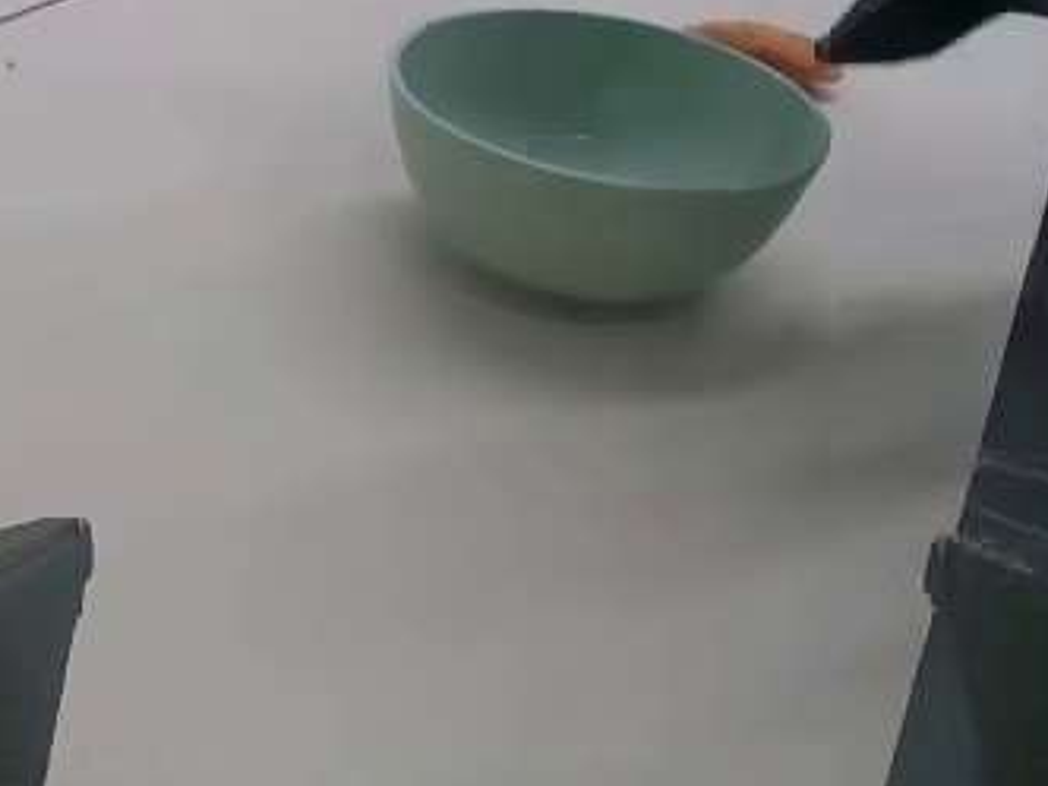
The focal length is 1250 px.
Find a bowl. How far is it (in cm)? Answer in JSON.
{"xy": [607, 146], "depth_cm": 41.3}
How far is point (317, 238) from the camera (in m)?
0.367
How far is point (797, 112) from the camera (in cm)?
38.3
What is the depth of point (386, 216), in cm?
38.0
